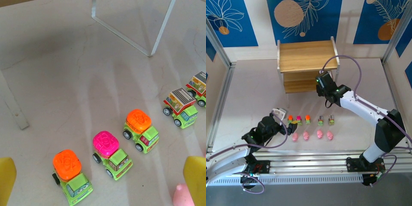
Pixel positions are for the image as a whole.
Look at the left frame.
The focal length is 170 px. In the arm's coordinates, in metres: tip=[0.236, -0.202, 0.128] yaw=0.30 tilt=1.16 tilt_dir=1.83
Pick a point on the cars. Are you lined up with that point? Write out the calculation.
Cars: at (141, 129)
Going straight down, the gripper lands at: (89, 204)
Gap right in the image ≈ 0.059 m
Gap up in the image ≈ 0.077 m
Image right, in the arm's axes = (cos(yaw), sin(yaw)) = (cos(0.30), sin(0.30)) = (0.955, 0.296)
Image up, in the arm's axes = (-sin(yaw), cos(yaw)) = (-0.296, 0.955)
Move = gap right · image right + gap up · image up = 0.059 · (0.955, 0.296) + 0.077 · (-0.296, 0.955) = (0.034, 0.091) m
Goal = tip + move = (0.236, -0.202) + (0.034, 0.091) = (0.270, -0.111) m
Distance to move = √(0.034² + 0.091²) = 0.097 m
Lined up (within 0.02 m)? 0.097 ≥ 0.02, so no
